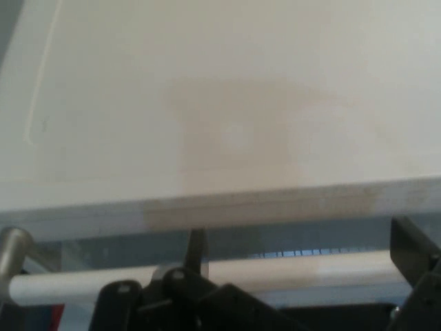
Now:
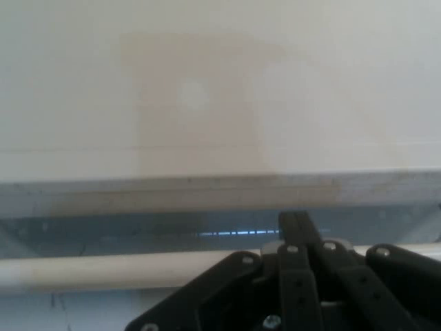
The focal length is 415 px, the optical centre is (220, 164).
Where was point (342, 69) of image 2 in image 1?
[367, 89]
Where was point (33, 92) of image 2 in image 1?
[96, 128]
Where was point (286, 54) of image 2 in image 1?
[314, 79]
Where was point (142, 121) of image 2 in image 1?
[188, 146]
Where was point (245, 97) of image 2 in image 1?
[278, 119]
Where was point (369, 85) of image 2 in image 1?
[393, 100]
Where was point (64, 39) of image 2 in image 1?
[120, 82]
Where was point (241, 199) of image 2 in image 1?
[280, 212]
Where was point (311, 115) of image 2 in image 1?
[339, 131]
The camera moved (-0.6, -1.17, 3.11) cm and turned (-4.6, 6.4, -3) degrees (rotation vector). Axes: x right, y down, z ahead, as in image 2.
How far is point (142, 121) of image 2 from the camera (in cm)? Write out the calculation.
In image 1: (188, 146)
Lens distortion: small
With the camera's turn undone = (188, 146) rotated by (4.6, -6.4, 3) degrees = (142, 109)
Shift in y = 109 - 121 = -12 px
Pixels from centre = 109 - 164 = -55 px
Depth = (focal length * move down - pixels from centre * move ahead) / shift = (415 * (-1.17) - (-55) * 3.11) / (-12) = (-485.55 - (-171.05)) / (-12) = -314.5 / (-12) = 26.2 cm
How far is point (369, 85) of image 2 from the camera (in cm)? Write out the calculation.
In image 1: (393, 100)
Lens distortion: small
With the camera's turn undone = (393, 100) rotated by (4.6, -6.4, 3) degrees = (347, 76)
Shift in x = 347 - 369 = -22 px
Pixels from centre = 347 - 220 = 127 px
Depth = (focal length * move right - pixels from centre * move ahead) / shift = (415 * (-0.6) - 127 * 3.11) / (-22) = (-249 - 394.97) / (-22) = -643.97 / (-22) = 29.3 cm
